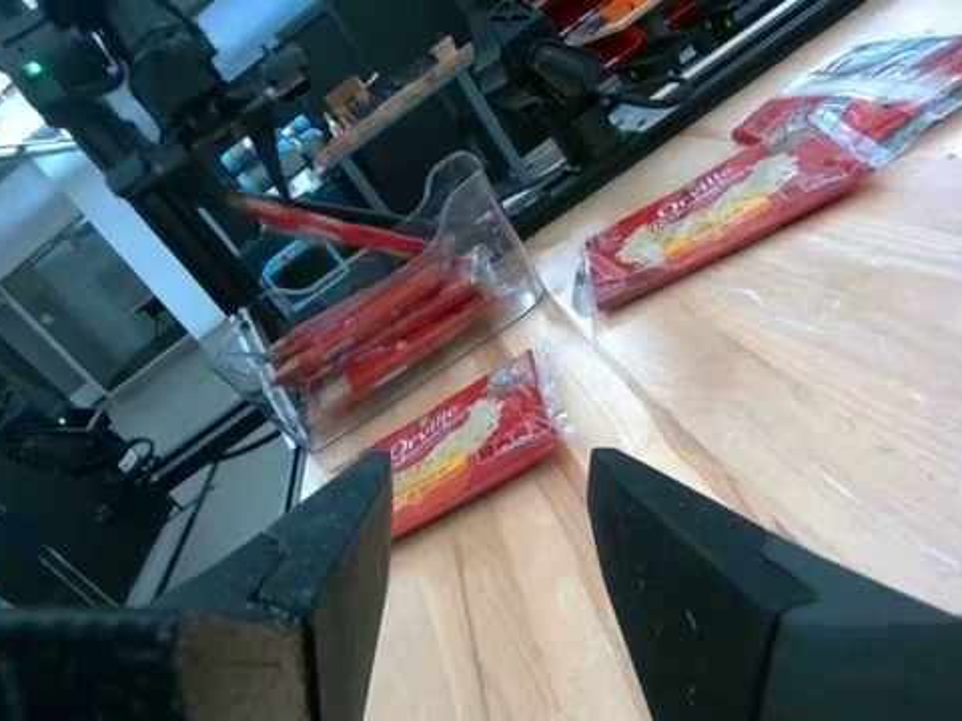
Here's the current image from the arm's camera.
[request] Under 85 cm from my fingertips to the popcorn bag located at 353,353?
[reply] Yes
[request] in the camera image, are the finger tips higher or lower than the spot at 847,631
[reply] Higher
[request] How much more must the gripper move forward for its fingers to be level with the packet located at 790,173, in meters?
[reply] Approx. 0.286 m
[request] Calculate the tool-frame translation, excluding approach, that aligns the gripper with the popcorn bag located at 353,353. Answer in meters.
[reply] Left by 0.066 m, then down by 0.111 m
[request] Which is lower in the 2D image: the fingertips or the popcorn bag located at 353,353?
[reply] The fingertips
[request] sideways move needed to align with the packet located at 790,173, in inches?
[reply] Right by 7.8 in
